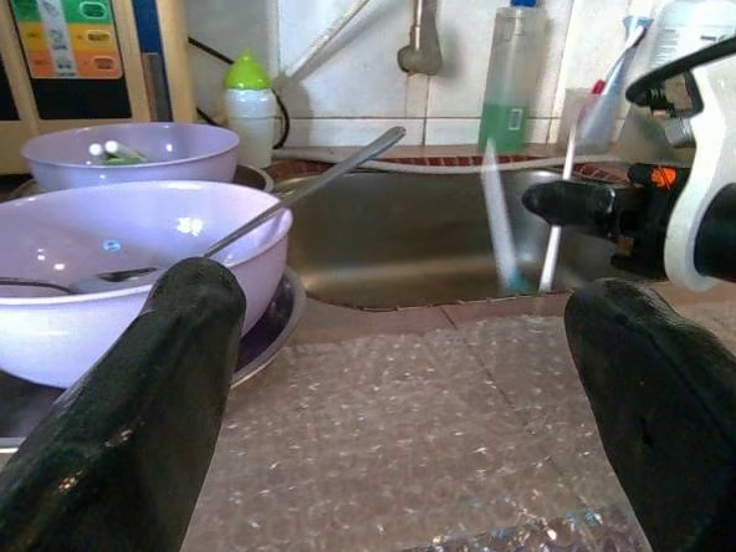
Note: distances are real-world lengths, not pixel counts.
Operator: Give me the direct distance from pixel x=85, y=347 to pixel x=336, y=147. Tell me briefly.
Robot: distance from pixel x=85, y=347 to pixel x=336, y=147 is roughly 53.1 cm
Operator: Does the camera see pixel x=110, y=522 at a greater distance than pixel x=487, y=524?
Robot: No.
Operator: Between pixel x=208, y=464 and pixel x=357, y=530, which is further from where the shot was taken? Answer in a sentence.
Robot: Of pixel x=357, y=530 and pixel x=208, y=464, the one sitting further away is pixel x=357, y=530.
